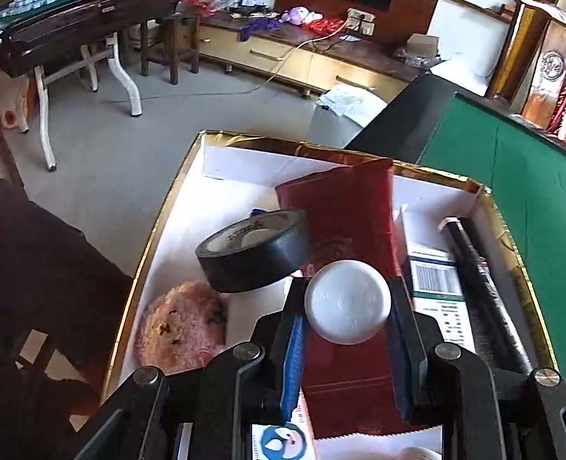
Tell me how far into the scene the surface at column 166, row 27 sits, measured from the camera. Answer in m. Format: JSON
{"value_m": 1.72}

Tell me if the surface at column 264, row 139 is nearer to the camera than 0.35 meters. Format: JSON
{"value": true}

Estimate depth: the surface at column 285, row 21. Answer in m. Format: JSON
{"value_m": 1.83}

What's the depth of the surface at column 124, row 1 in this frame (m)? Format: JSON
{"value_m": 0.94}

